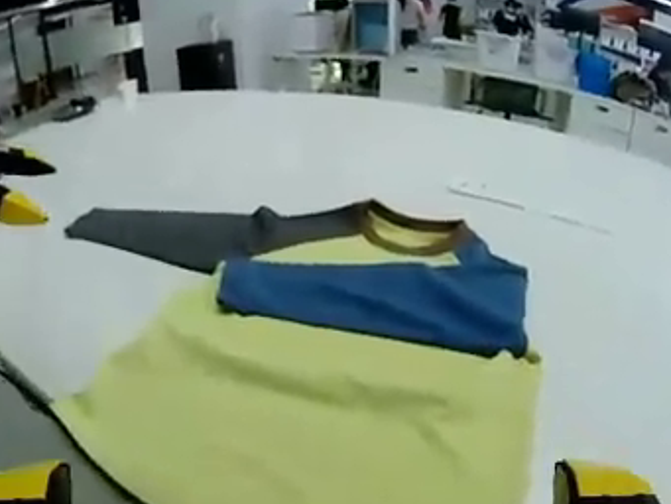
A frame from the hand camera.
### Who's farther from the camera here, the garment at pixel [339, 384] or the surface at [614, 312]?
surface at [614, 312]

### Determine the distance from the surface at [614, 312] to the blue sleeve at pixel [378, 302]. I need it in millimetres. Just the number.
284

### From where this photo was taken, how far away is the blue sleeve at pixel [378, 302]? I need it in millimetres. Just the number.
408

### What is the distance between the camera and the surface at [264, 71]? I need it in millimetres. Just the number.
2947

